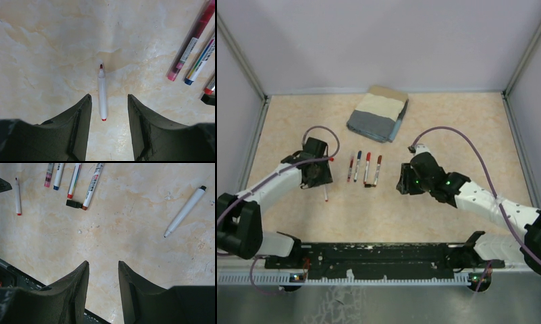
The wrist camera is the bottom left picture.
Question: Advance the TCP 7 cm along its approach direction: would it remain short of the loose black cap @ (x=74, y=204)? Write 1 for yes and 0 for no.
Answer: 1

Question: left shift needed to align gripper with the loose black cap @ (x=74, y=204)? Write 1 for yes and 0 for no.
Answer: 1

